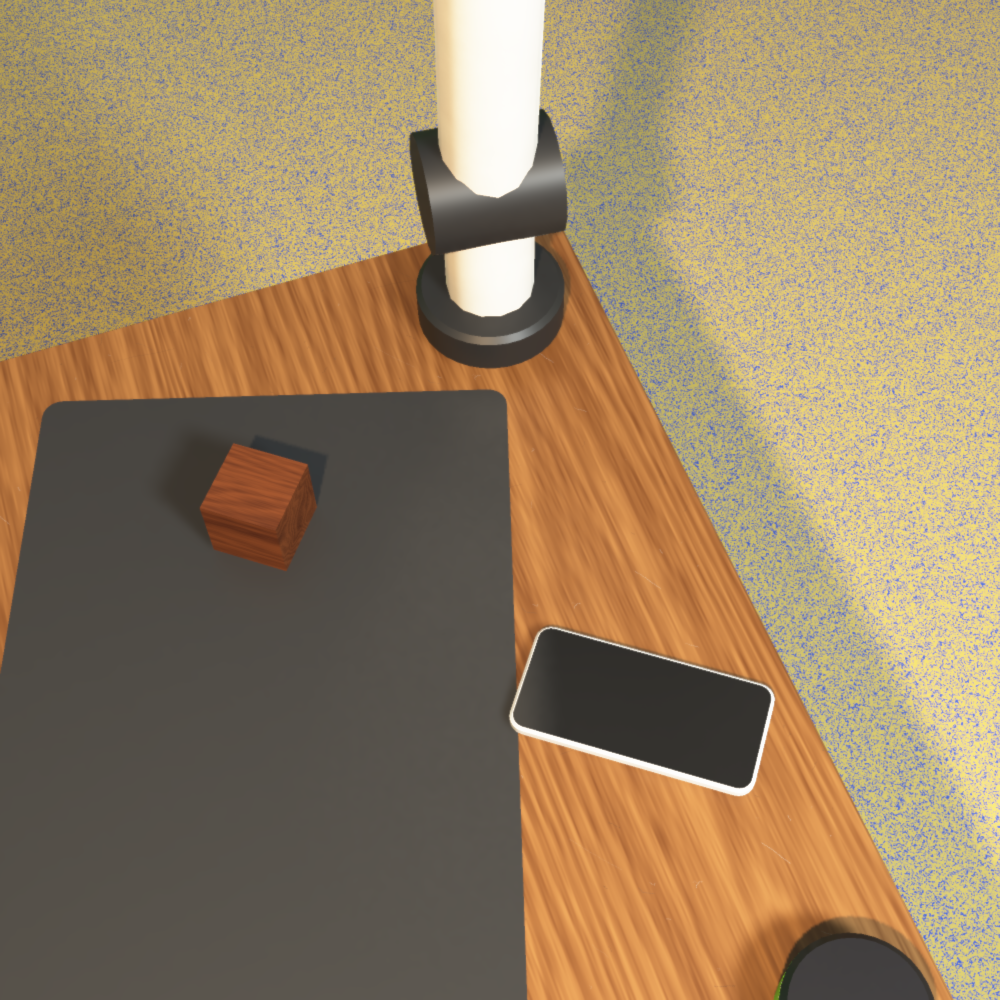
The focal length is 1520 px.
At what distance from the camera does the phone at [643, 710] appear?
(A) 46.5 centimetres (B) 93.9 centimetres
(B)
Do you think the spot at [429, 121] or the block at [259, 506] is closer to the camera?
(A) the block at [259, 506] (B) the spot at [429, 121]
(A)
Relative to the camera, is the spot at [432, 169] farther off than the spot at [406, 239]?
(A) No (B) Yes
(A)
Depth estimate for the spot at [669, 686], please.
(A) 56.4 centimetres (B) 159.1 centimetres (C) 94.7 centimetres
(C)
What's the camera depth reading for the spot at [316, 506]?
(A) 150.0 centimetres (B) 102.8 centimetres (C) 70.4 centimetres (D) 48.2 centimetres
(B)
